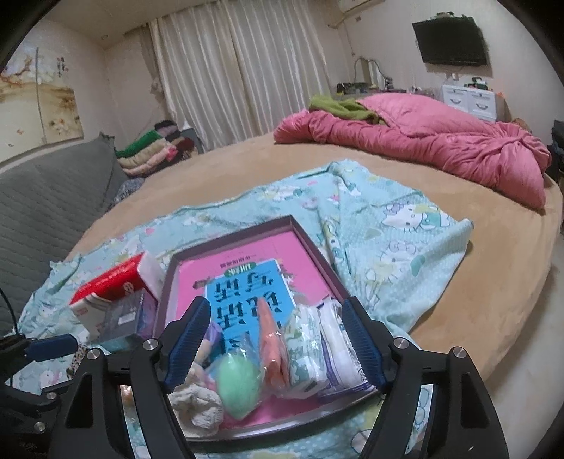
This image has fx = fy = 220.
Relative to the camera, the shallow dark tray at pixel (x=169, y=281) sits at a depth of 30.6 cm.
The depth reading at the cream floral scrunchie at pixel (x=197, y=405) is 12.4 cm.
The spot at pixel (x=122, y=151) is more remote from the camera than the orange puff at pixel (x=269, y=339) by 134.0 cm.
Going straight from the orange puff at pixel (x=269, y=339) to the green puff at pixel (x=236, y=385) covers 4.9 cm.
